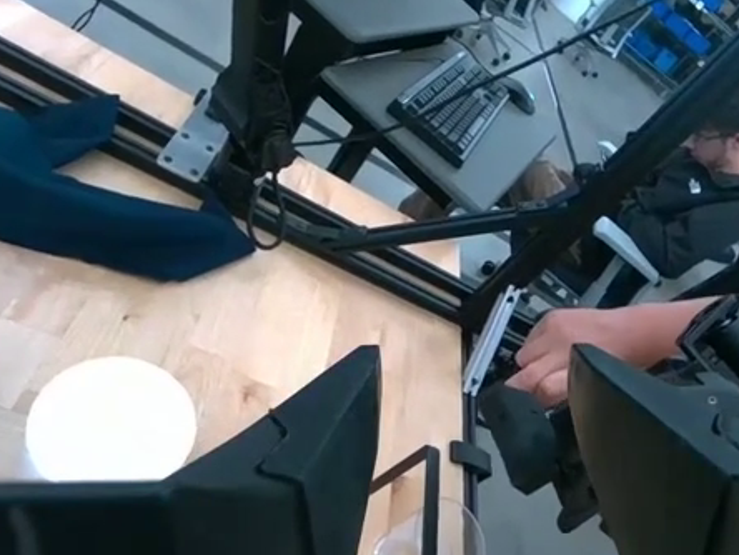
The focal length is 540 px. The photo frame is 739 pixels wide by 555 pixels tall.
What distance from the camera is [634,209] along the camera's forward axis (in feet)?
5.433

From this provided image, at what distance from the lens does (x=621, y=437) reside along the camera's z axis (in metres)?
0.078

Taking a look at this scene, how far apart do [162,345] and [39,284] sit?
115 mm

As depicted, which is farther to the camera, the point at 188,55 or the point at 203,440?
the point at 188,55

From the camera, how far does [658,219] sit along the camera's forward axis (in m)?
1.624

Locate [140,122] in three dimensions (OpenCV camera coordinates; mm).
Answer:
(-270, -184, 672)

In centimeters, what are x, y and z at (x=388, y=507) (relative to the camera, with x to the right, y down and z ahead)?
(2.0, 22.9, 53.7)

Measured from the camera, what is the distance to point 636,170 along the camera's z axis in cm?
57.2

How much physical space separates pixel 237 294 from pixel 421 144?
0.456 meters

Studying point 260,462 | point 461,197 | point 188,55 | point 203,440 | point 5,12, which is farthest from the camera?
point 188,55

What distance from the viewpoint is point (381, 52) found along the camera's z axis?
1.032 m

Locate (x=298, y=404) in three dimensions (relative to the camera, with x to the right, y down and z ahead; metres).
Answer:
(-0.010, 0.018, 0.080)

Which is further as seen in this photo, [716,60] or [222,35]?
[222,35]

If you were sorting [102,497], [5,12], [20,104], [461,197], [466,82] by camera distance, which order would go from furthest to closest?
[466,82] > [461,197] > [5,12] > [20,104] > [102,497]

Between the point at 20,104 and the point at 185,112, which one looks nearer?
the point at 20,104

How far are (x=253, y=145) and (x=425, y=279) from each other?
30.7 centimetres

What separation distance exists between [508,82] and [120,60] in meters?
0.887

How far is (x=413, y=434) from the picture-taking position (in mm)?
609

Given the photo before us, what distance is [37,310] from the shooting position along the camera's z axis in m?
0.491

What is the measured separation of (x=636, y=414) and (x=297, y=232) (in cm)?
64.1

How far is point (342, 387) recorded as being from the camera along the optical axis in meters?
0.085

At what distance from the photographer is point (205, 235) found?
603 mm

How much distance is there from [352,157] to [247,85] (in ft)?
3.437
